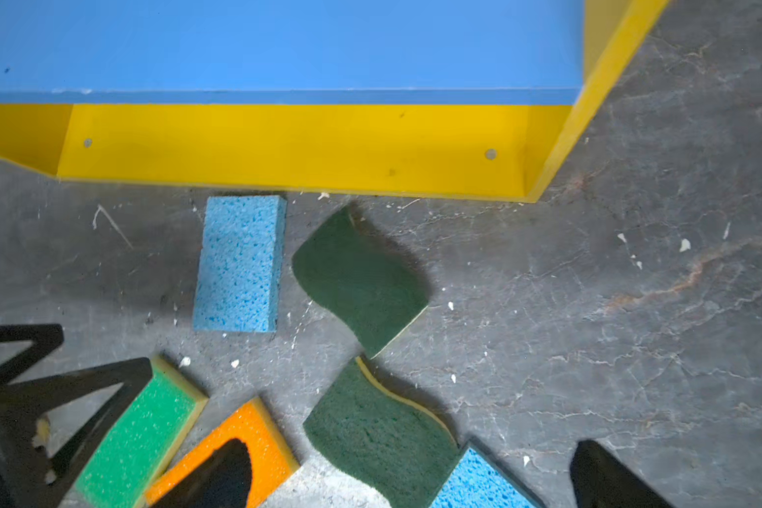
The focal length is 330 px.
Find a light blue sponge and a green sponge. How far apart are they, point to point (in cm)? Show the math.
Light blue sponge: pixel (243, 232), depth ≈ 31.2 cm
Green sponge: pixel (375, 433), depth ≈ 25.9 cm
Gap in the image plane ≈ 19.9 cm
Depth gap = 31.2 - 25.9 = 5.3 cm
Total distance = sqrt(gap in the image plane^2 + depth gap^2) = sqrt(19.9^2 + 5.3^2) = 20.6 cm
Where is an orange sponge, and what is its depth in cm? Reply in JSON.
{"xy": [250, 425], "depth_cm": 27.6}
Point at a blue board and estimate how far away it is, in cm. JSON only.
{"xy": [65, 35], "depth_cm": 20.5}
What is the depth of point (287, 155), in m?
0.323
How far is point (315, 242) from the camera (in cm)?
29.0
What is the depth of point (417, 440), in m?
0.254
